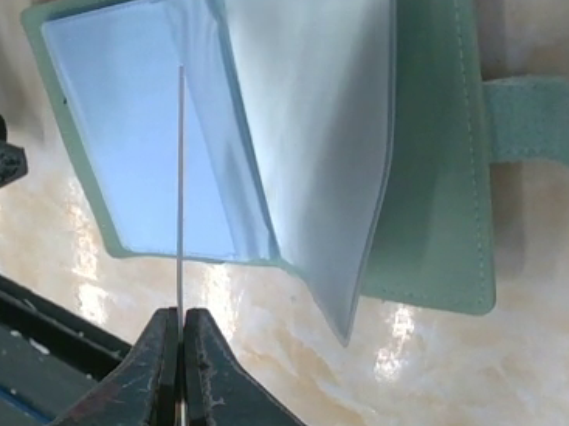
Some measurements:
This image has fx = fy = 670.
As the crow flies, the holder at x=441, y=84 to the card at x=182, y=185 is 4 in.
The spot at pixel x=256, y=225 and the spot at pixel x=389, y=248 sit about 2 in from each other.
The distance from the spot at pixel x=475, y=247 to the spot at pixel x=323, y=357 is 3 in.
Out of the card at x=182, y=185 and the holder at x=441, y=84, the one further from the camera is the card.
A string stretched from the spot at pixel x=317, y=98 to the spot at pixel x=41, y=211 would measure 7 in.
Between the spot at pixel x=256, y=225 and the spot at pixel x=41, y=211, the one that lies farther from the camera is the spot at pixel x=41, y=211.
